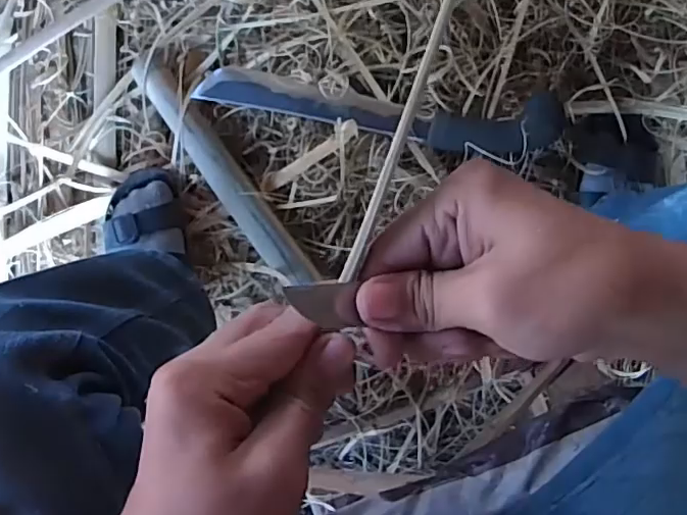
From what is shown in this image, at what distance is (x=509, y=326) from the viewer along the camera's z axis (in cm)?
20.1

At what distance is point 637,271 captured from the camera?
0.657 ft

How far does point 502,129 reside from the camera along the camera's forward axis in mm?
599

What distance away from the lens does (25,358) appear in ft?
0.942

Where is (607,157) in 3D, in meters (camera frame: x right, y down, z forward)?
(0.296, -0.102, 0.647)

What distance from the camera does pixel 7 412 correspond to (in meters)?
0.261

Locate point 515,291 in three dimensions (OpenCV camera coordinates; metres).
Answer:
(0.056, 0.012, 0.200)

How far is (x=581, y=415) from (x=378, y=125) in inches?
13.68

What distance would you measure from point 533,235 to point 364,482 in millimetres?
438

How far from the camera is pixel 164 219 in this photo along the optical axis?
2.242 ft

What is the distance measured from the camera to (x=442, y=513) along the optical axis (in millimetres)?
506

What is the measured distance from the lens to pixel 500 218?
213mm

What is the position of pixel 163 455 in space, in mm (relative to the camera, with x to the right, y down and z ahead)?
(-60, 70, 202)

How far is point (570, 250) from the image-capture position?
0.200 meters

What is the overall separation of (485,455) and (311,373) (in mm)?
355
